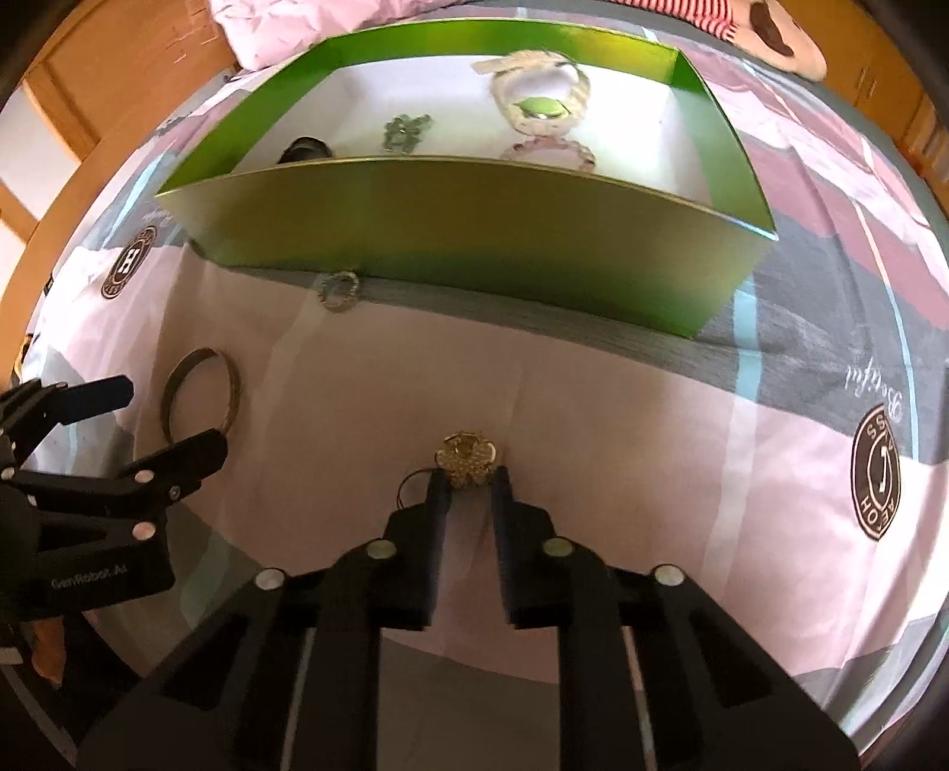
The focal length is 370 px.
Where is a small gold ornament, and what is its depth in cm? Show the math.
Pixel: (466, 454)
Endpoints: (435, 460), (494, 460)
Apparent size = 494 − 435 = 59 px
True size ≈ 2.1 cm
Distance from the camera = focal length × true size ÷ apparent size = 370 × 2.1 ÷ 59 = 13.2 cm
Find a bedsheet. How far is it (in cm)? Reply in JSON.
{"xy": [713, 454], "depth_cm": 12.5}
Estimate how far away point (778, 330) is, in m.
0.138
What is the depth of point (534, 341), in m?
0.147
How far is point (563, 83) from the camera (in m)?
0.198
